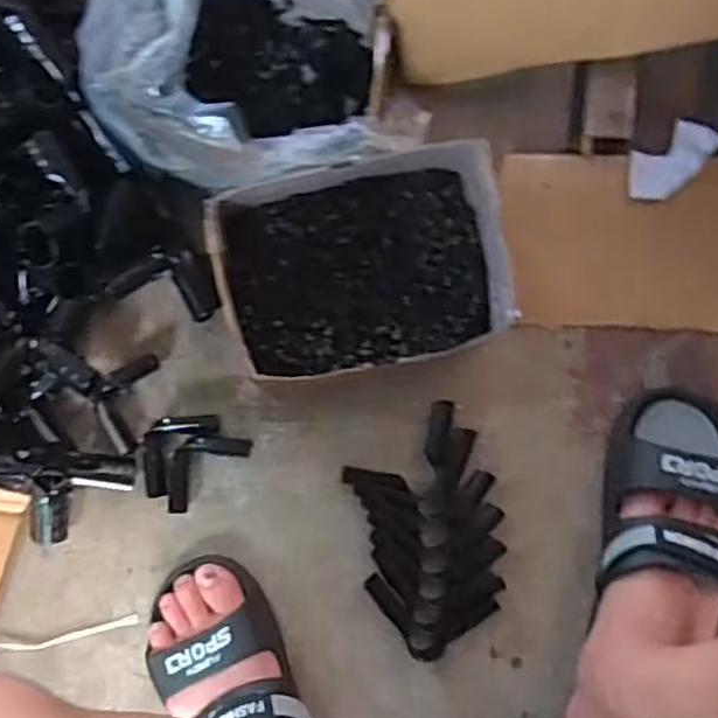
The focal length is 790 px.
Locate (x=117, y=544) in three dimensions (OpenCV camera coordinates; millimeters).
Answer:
(-207, 159, 646)

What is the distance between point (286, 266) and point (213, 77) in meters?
0.169

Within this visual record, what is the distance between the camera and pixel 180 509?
62.7cm

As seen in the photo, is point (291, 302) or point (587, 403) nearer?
point (291, 302)

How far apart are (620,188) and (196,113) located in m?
0.363

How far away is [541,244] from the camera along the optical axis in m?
0.723

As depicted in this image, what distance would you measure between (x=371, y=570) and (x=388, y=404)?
140 millimetres

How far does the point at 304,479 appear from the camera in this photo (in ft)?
2.181

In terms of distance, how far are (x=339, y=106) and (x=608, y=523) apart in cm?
41.5

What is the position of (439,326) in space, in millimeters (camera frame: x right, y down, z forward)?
(61, -23, 647)

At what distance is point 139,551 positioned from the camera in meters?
0.647

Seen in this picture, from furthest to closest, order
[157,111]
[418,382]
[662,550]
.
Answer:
[418,382], [662,550], [157,111]

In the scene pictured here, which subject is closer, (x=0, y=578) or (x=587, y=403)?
(x=0, y=578)

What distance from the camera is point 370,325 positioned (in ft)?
2.113

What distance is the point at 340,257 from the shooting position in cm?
64.3

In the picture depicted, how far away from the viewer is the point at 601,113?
682 millimetres

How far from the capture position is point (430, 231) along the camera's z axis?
2.144 ft

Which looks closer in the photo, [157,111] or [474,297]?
[157,111]

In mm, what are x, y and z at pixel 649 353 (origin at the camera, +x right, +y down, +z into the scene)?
(240, -1, 703)

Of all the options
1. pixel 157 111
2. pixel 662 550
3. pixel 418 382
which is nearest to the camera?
pixel 157 111

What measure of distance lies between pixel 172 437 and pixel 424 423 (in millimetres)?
212

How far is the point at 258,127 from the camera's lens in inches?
27.55

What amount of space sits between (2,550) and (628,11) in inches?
25.27
